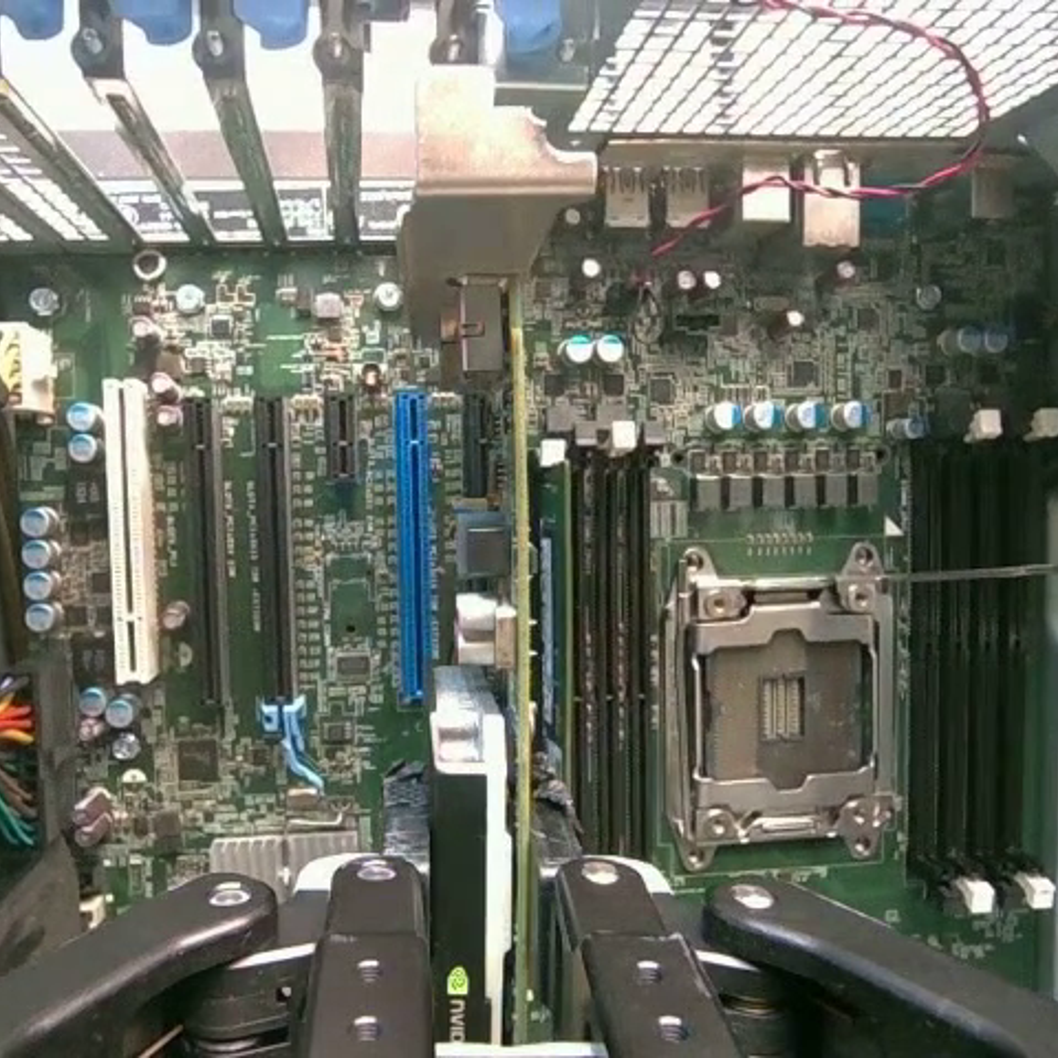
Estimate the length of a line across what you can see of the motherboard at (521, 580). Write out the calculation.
Real span ~ 30.9 cm
Edge pixels: (29, 571), (1030, 590)
Span in the image = sqrt((1030 - 29)**2 + (590 - 571)**2) = 1001 px
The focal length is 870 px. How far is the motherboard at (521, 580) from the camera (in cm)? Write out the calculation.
Depth = focal length * real span / span in the image = 870 * 30.9 / 1001 = 26.9 cm
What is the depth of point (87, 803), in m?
0.249
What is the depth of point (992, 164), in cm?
24.8
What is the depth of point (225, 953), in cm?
9.1
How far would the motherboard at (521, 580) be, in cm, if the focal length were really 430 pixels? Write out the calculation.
Depth = focal length * real span / span in the image = 430 * 30.9 / 1001 = 13.3 cm
